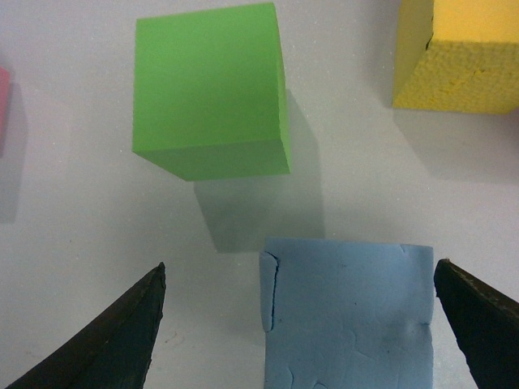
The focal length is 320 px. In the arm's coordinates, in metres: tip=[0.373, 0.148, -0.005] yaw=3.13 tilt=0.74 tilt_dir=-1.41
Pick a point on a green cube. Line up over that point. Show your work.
Green cube: at (209, 101)
Where the gripper would land: (287, 270)
Gap right in the picture ≈ -0.033 m
Gap up in the picture ≈ 0.069 m
Picture right, in the arm's axes = (cos(yaw), sin(yaw)) = (cos(3.13), sin(3.13)) = (-1.000, 0.012)
Picture up, in the arm's axes = (-sin(yaw), cos(yaw)) = (-0.012, -1.000)
Move = gap right * picture right + gap up * picture up = -0.033 * (-1.000, 0.012) + 0.069 * (-0.012, -1.000) = (0.032, -0.069) m
Target = tip + move = (0.373, 0.148) + (0.032, -0.069) = (0.405, 0.079) m
Length of the move = sqrt(0.032^2 + (-0.069)^2) = 0.076 m
Lined up before the move (within 0.02 m)? 0.076 >= 0.02, so no
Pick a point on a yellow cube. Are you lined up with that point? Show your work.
Yellow cube: at (458, 57)
Where the gripper would land: (287, 270)
Gap right in the picture ≈ 0.070 m
Gap up in the picture ≈ 0.088 m
Picture right, in the arm's axes = (cos(yaw), sin(yaw)) = (cos(3.13), sin(3.13)) = (-1.000, 0.012)
Picture up, in the arm's axes = (-sin(yaw), cos(yaw)) = (-0.012, -1.000)
Move = gap right * picture right + gap up * picture up = 0.070 * (-1.000, 0.012) + 0.088 * (-0.012, -1.000) = (-0.071, -0.087) m
Target = tip + move = (0.373, 0.148) + (-0.071, -0.087) = (0.302, 0.061) m
Length of the move = sqrt((-0.071)^2 + (-0.087)^2) = 0.112 m
Lined up (within 0.02 m)? 0.112 >= 0.02, so no
